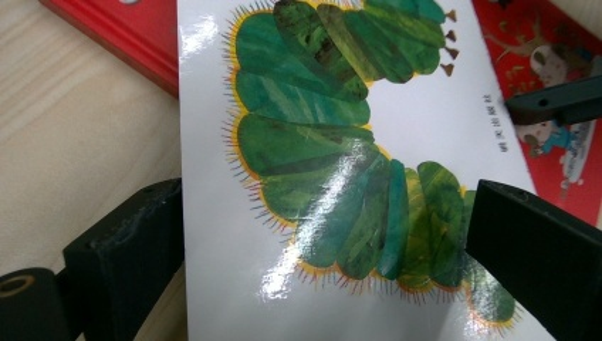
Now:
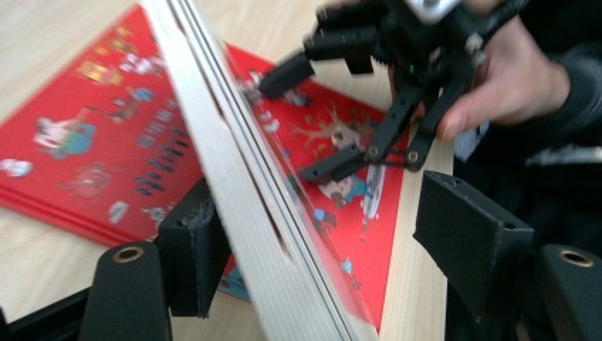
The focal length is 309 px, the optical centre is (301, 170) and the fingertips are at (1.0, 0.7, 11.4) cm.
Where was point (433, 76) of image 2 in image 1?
out of view
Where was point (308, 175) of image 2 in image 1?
[528, 104]
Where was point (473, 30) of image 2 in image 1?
out of view
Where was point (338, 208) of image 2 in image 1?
[533, 156]
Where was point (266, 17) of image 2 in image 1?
out of view
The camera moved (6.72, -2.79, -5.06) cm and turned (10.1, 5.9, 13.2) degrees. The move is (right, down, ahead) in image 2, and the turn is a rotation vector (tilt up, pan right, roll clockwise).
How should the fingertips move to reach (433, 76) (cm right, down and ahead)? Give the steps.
In image 1: out of view, so can't triangulate
Estimated depth ≈ 17.4 cm
Right of the camera = (x - centre x) * depth / focal length = (433 - 301) * 17.4 / 309 = 7.4 cm
Down from the camera = (y - centre y) * depth / focal length = (76 - 170) * 17.4 / 309 = -5.3 cm
From the fingertips = (right, down, depth) - fingertips = (7.4, -5.3, 17.4) - (1.0, 0.7, 11.4) = (6.4, -6.0, 6.0) cm
Between the fingers? no
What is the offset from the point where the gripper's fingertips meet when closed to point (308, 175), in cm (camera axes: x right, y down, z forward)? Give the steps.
In image 1: (528, 104)
Lens distortion: small
Corrected for the turn = (528, 104) rotated by (-10.1, -5.9, -13.2) degrees = (463, 120)
Disparity in x = 463 - 308 = 155 px
Pixels from centre = 463 - 301 = 162 px
Depth = (focal length * move right - pixels from centre * move ahead) / disparity = (309 * 6.72 - 162 * (-5.06)) / 155 = (2076.48 - (-819.72)) / 155 = 2896.2 / 155 = 18.7 cm
Right of the camera = (x - centre x) * depth / focal length = (308 - 301) * 18.7 / 309 = 0.4 cm
Down from the camera = (y - centre y) * depth / focal length = (175 - 170) * 18.7 / 309 = 0.3 cm
From the fingertips = (right, down, depth) - fingertips = (0.4, 0.3, 18.7) - (1.0, 0.7, 11.4) = (-0.6, -0.4, 7.3) cm
Between the fingers? no
